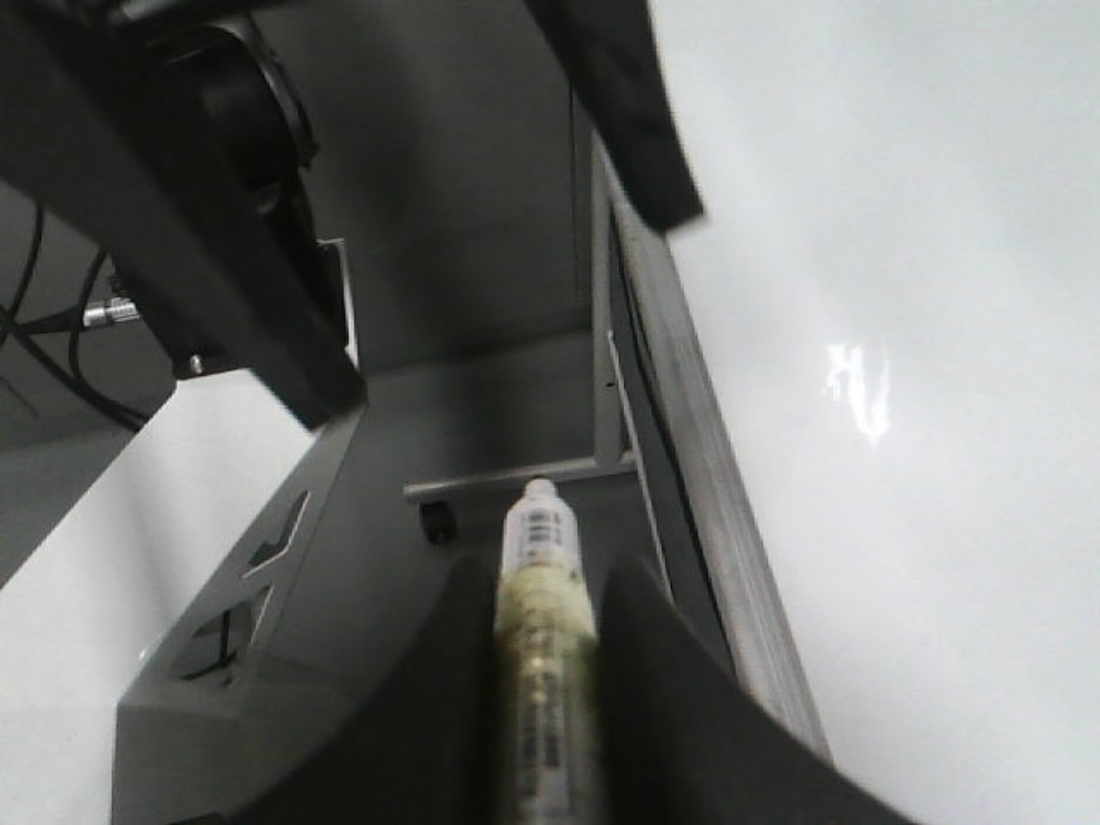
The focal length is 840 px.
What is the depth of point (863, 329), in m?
0.302
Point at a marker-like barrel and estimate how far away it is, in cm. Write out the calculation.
Position in the image: (545, 592)
Opposite edges: (497, 654), (595, 650)
Apparent span = √((595 - 497)² + (654 - 650)²) = 98 px
Real span ≈ 1.1 cm
Depth = focal length · real span / apparent span = 840 · 1.1 / 98 = 9.4 cm
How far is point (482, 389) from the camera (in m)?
1.490
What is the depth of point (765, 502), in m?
0.277
